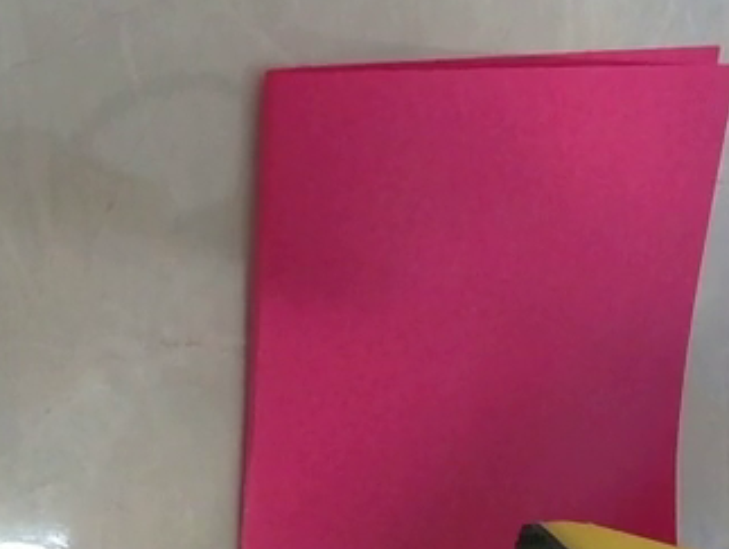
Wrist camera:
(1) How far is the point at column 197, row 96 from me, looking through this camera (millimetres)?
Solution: 100mm
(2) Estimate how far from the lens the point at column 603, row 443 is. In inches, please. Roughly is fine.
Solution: 7in
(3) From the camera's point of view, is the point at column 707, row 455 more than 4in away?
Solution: yes
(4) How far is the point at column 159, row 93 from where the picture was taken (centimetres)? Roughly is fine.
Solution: 10cm
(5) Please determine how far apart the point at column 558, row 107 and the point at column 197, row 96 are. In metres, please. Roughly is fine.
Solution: 0.06m
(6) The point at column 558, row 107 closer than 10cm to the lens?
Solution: no
